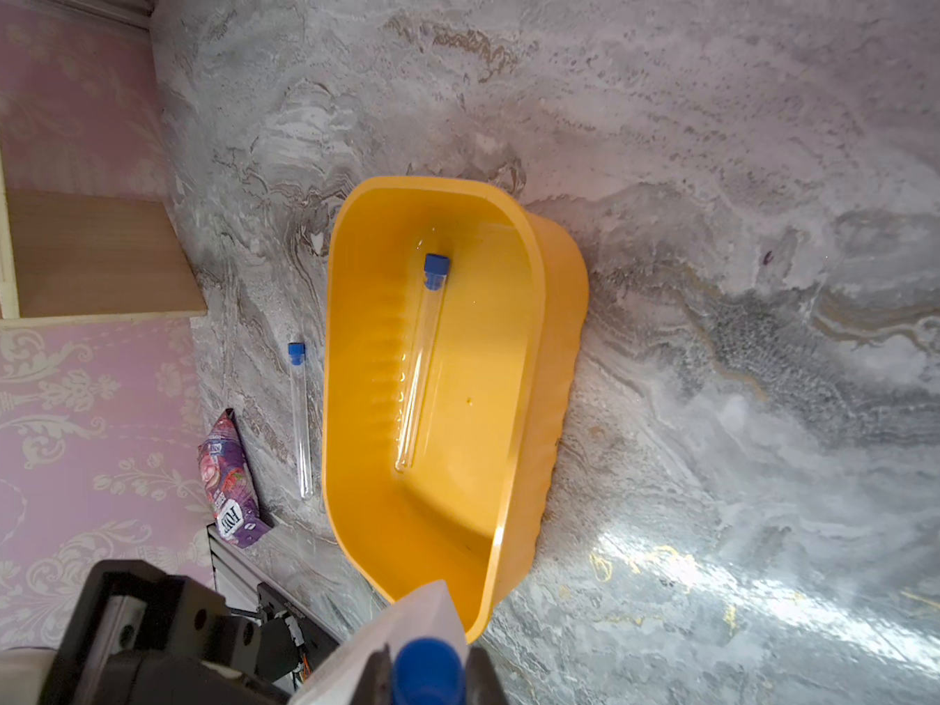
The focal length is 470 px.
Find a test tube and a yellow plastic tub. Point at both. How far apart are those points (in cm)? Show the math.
Test tube: pixel (437, 265), depth ≈ 30.6 cm
Yellow plastic tub: pixel (446, 520), depth ≈ 35.5 cm
Difference across the image ≈ 16.6 cm
Depth difference = 35.5 − 30.6 = 4.9 cm
Distance = √(difference across the image² + depth difference²) = √(16.6² + 4.9²) = 17.3 cm
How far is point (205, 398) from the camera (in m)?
0.720
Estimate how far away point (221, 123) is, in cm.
52.8
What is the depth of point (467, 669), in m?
0.087
